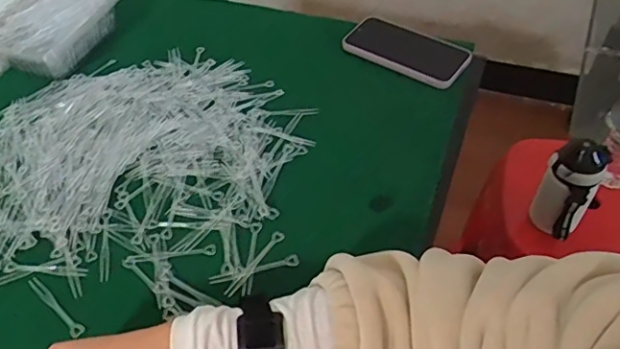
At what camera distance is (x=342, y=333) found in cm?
40.1

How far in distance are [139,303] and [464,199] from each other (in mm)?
1149

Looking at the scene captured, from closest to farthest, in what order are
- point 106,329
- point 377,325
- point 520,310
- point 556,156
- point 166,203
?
point 520,310, point 377,325, point 106,329, point 166,203, point 556,156

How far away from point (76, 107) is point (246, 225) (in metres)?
0.280

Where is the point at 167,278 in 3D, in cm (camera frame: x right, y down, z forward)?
(-13.6, 9.9, 51.7)

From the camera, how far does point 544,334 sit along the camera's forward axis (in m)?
0.309

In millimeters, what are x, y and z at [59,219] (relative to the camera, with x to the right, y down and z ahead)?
(-263, 47, 563)

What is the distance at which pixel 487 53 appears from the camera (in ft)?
5.376

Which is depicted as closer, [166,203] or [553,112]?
[166,203]

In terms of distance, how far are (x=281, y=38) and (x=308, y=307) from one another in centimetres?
40.8

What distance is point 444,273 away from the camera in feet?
1.312

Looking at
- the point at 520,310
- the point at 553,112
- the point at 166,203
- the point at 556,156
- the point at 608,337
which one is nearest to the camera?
the point at 608,337

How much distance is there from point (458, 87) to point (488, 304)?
37.6cm

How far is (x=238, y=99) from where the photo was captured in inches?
26.33

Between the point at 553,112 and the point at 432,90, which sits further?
the point at 553,112

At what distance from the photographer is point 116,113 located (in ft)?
2.150

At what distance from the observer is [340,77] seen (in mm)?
687

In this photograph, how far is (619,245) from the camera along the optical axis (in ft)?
4.435

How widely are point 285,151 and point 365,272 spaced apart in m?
0.230

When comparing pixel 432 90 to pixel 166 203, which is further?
pixel 432 90

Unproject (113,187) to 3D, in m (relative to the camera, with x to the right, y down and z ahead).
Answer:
(-0.216, 0.014, 0.593)

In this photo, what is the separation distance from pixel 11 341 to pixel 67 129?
0.851 ft

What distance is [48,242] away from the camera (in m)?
0.548
